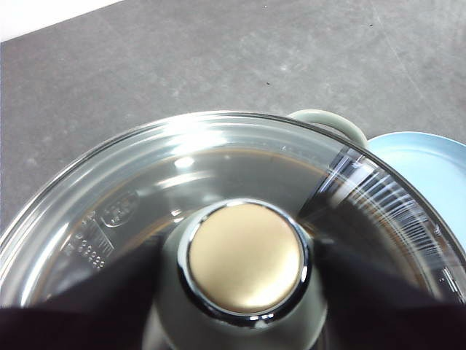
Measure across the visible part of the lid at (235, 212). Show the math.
True size ≈ 22.2 cm
Edges: (21, 212), (435, 212)
Size in pixels = 435 − 21 = 414 px
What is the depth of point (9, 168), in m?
0.36
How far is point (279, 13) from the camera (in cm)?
54.3
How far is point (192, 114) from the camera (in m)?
0.22
